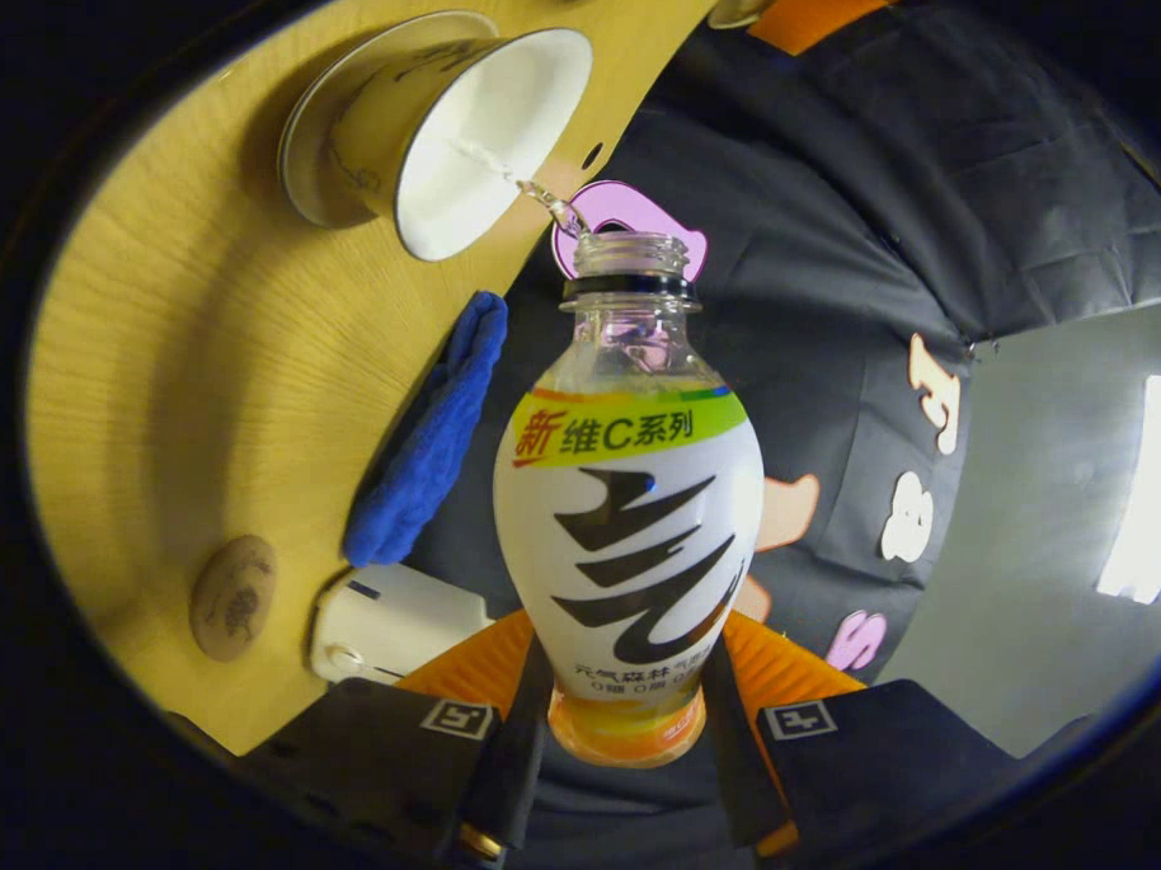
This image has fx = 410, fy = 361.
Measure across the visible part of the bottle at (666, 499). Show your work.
True size: about 5.6 cm
Edges: (496, 499), (761, 499)
Size in the image = 761 - 496 = 265 px
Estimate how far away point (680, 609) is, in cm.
7.8
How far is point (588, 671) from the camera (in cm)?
8.5
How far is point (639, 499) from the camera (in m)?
0.073
